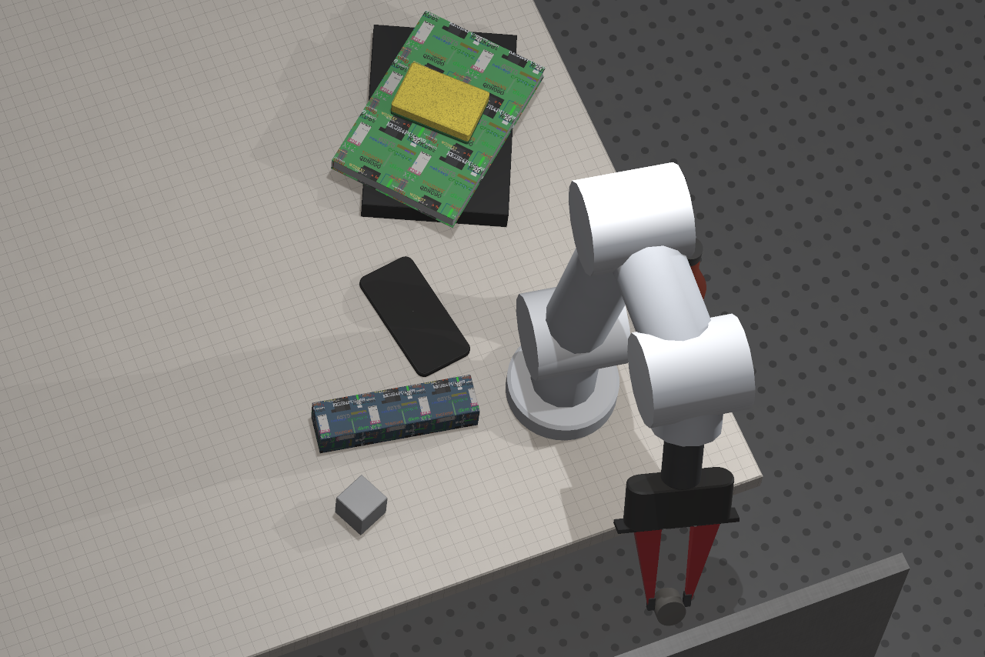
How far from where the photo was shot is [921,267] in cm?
575.6

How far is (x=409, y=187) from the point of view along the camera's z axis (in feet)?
16.02

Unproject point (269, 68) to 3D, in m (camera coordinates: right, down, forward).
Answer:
(-0.273, -0.318, 5.005)

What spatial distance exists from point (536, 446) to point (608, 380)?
11.5cm

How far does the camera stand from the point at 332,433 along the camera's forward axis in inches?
186.72

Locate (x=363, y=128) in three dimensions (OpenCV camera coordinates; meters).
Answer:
(-0.155, -0.240, 4.915)

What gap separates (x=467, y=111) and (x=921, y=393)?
1042 millimetres

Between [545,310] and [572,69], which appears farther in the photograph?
[572,69]

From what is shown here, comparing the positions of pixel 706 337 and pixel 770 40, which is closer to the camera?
pixel 706 337

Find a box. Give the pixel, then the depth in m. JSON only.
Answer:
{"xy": [395, 413], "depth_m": 4.760}

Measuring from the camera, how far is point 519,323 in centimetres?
471.3

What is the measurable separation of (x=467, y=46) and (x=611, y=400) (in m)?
0.50

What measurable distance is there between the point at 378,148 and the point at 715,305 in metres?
0.94

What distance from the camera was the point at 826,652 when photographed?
456.9 cm

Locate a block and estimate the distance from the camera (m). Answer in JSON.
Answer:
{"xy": [361, 505], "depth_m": 4.701}

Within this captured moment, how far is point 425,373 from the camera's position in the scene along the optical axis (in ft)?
15.82

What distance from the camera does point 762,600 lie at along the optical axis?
5.50m

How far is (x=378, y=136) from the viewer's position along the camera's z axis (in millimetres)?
4911
